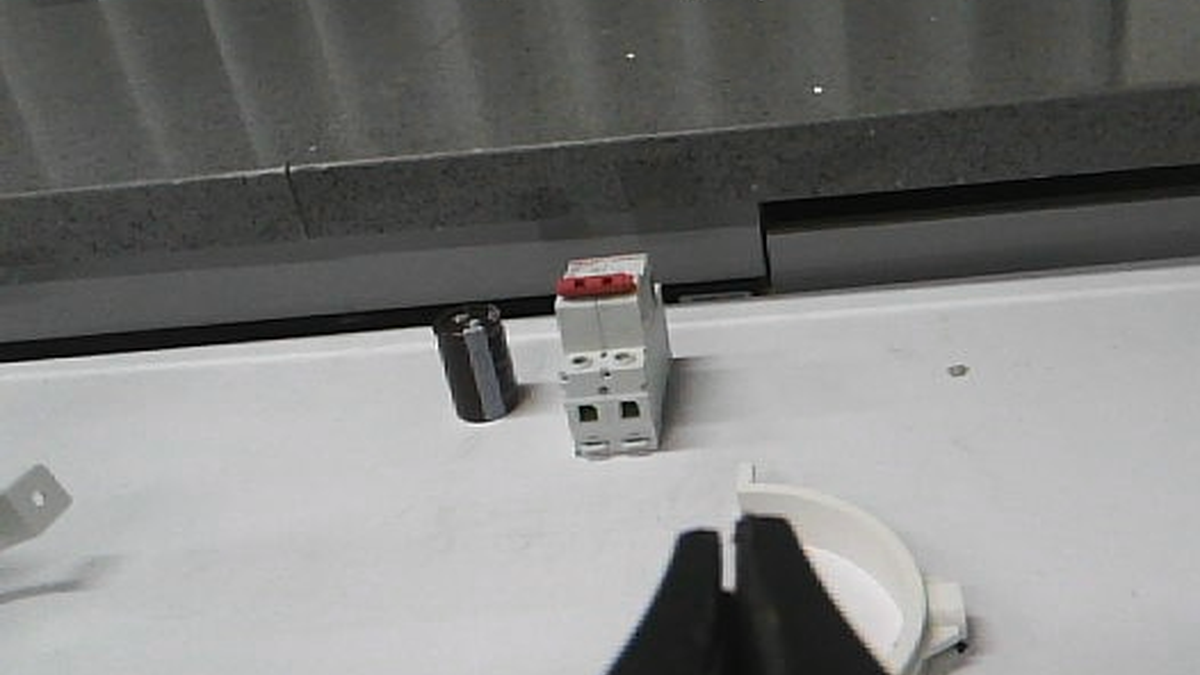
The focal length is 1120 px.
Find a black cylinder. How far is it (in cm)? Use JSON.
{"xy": [468, 331], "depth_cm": 49.2}
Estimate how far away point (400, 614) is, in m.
0.398
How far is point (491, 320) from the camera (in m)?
0.500
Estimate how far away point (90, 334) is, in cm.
63.3
